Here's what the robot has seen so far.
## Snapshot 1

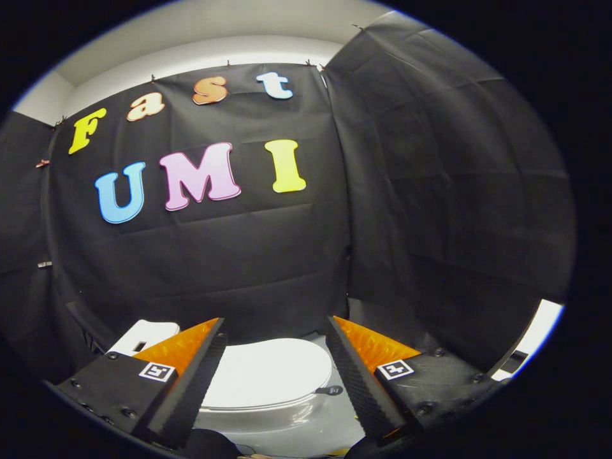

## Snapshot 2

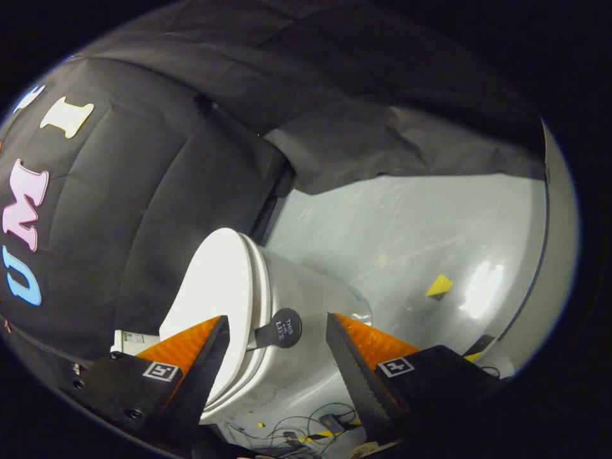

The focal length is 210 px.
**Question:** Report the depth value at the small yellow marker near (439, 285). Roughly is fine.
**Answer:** 401 millimeters

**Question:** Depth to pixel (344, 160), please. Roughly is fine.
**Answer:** 730 millimeters

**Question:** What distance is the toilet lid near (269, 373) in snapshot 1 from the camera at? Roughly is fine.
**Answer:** 480 millimeters

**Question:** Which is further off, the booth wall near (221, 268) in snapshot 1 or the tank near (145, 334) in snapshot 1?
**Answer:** the booth wall

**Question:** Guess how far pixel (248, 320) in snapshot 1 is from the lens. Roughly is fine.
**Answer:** 932 millimeters

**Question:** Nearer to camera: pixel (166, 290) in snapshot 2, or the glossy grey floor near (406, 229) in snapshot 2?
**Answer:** the glossy grey floor near (406, 229) in snapshot 2

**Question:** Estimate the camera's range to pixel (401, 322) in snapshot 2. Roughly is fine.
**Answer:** 432 millimeters

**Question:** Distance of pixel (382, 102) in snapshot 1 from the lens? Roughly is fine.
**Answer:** 766 millimeters

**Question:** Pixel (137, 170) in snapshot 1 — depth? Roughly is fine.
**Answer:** 721 millimeters

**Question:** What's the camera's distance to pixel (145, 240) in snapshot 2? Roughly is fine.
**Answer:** 590 millimeters

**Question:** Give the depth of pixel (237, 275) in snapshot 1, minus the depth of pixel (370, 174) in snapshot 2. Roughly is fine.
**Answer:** 203 millimeters

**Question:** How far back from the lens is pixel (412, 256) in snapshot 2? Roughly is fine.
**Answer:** 500 millimeters

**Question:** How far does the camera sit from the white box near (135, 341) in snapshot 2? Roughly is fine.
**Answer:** 352 millimeters

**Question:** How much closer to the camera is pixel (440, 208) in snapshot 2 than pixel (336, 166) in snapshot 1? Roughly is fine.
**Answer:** 608 millimeters

